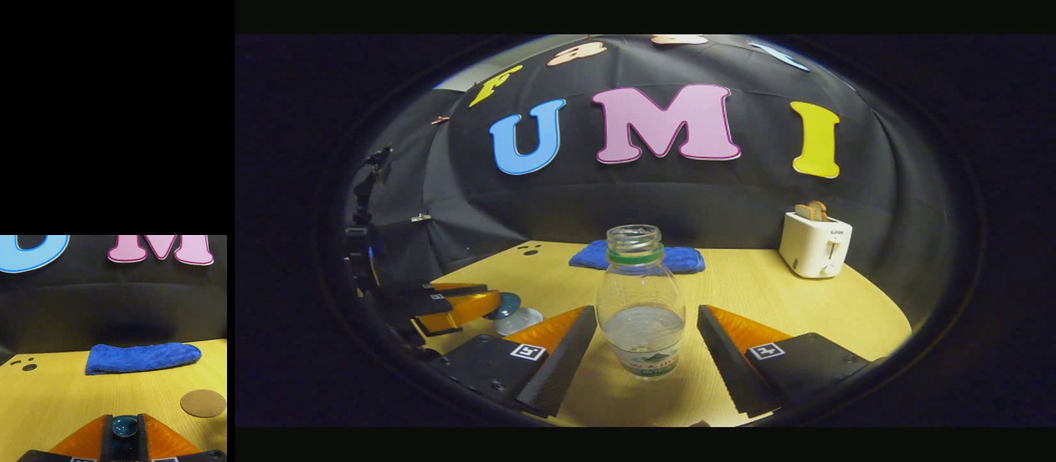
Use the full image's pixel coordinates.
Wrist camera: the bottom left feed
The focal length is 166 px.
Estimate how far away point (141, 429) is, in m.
0.107
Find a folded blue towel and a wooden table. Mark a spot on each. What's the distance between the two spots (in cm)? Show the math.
Folded blue towel: pixel (143, 357), depth ≈ 51.2 cm
Wooden table: pixel (37, 404), depth ≈ 31.4 cm
Gap in the image plane ≈ 27.8 cm
Depth gap = 51.2 - 31.4 = 19.8 cm
Straight-line distance = √(gap in the image plane² + depth gap²) = √(27.8² + 19.8²) = 34.1 cm
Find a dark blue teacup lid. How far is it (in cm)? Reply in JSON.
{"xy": [124, 426], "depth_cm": 11.9}
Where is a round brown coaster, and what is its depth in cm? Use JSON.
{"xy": [203, 403], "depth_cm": 27.7}
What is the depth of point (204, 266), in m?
0.488
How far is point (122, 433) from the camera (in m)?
0.112
